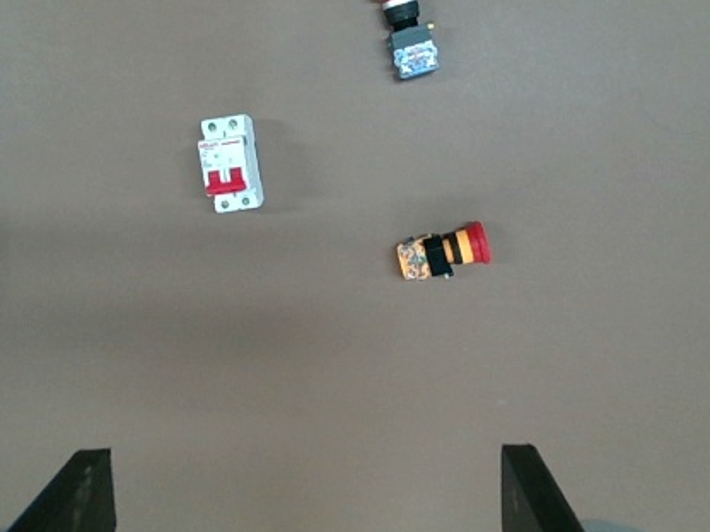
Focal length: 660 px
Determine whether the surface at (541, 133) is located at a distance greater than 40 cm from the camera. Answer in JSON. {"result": true}
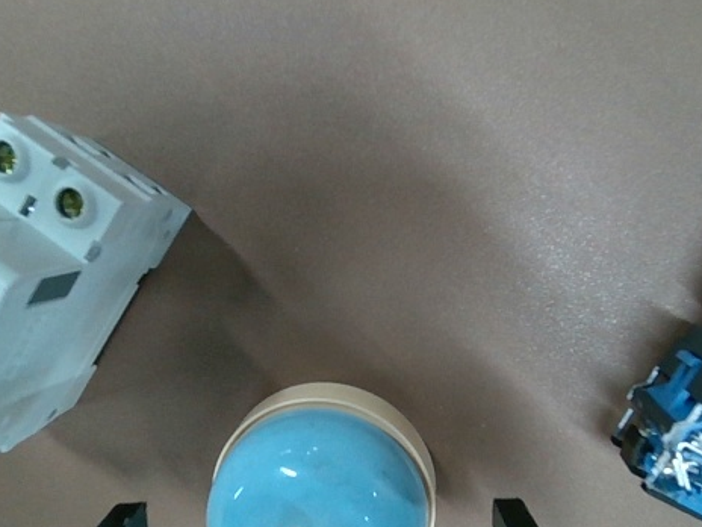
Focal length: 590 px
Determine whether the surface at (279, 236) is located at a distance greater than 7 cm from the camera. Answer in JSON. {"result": true}
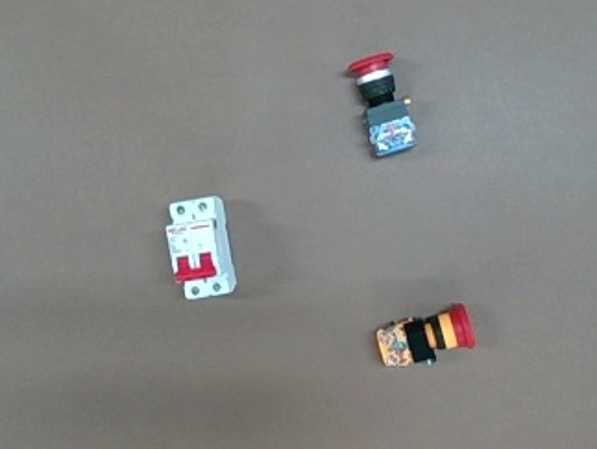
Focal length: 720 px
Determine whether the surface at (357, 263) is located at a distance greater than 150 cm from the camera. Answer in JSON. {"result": false}
